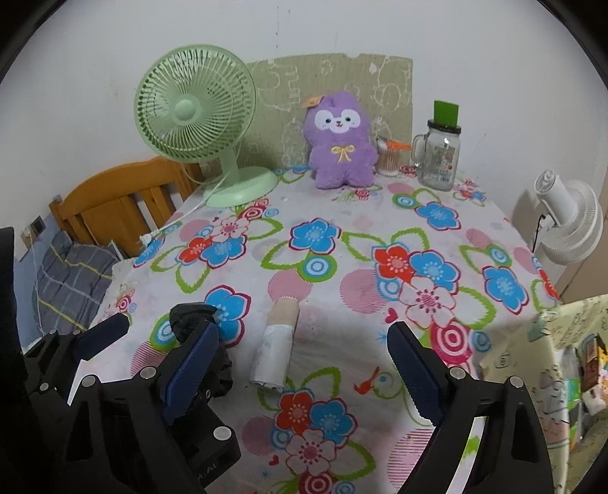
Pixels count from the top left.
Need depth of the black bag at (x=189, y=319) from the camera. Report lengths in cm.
21 centimeters
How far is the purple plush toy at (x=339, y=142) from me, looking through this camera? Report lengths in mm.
403 millimeters
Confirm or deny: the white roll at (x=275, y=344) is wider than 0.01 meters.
Yes
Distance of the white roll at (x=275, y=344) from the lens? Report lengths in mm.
210 millimeters
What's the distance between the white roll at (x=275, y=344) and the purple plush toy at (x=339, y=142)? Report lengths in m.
0.37 meters
